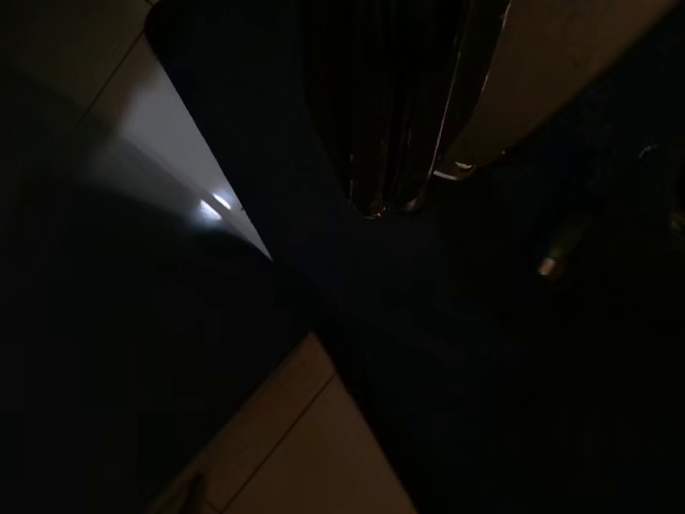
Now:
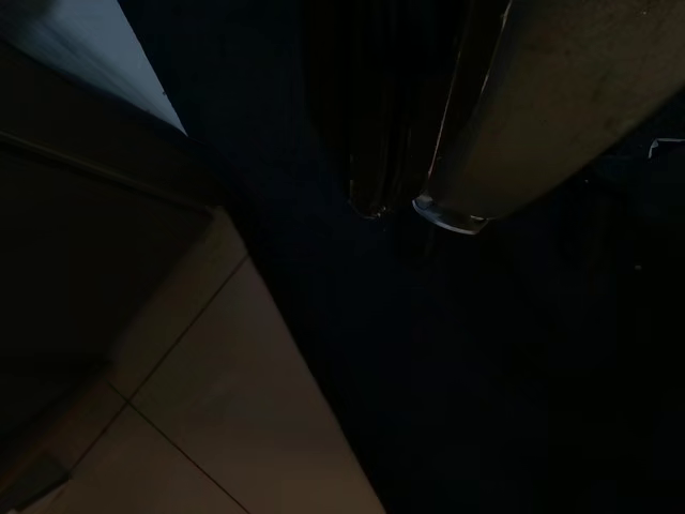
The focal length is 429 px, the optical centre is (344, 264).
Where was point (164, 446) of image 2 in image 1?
out of view
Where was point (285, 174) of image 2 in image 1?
[374, 299]
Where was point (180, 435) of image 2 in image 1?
out of view
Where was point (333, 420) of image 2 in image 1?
out of view
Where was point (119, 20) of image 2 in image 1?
[193, 134]
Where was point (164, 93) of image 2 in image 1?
[245, 212]
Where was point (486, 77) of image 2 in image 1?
on the gripper
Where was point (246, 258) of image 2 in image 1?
[334, 377]
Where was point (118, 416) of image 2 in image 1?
out of view
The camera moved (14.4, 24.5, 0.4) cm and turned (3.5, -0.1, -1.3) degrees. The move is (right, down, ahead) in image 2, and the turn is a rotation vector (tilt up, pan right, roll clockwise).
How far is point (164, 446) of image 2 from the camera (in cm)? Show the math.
Match in image 1: out of view, so can't triangulate
Depth by eye ≈ 75.8 cm
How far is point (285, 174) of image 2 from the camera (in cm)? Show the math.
Match in image 1: (374, 299)
Lens distortion: small
Without the rotation = (374, 299) rotated by (-3.5, 0.1, 1.3) degrees = (374, 326)
Parallax in y = 326 - 174 = 152 px
Pixels from centre = 326 - 264 = 62 px
Depth = (focal length × move down - pixels from centre × move ahead) / parallax = (429 × 24.5 - 62 × 0.4) / 152 = (10510.5 - 24.8) / 152 = 10485.7 / 152 = 69.0 cm
